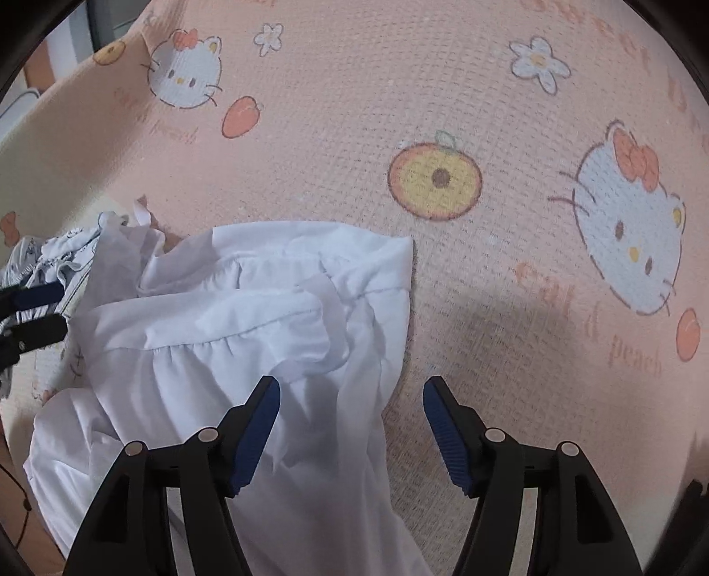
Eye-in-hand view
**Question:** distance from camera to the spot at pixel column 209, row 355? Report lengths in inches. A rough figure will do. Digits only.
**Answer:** 5

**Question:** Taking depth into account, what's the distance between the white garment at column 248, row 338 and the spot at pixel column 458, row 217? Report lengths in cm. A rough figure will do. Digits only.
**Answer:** 14

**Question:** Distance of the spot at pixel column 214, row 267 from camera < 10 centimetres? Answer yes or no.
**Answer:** no

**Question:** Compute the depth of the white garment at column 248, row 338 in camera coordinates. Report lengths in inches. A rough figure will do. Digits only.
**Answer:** 6

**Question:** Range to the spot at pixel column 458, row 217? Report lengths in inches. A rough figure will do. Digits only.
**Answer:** 6

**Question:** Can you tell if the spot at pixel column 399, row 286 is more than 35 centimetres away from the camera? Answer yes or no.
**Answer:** no

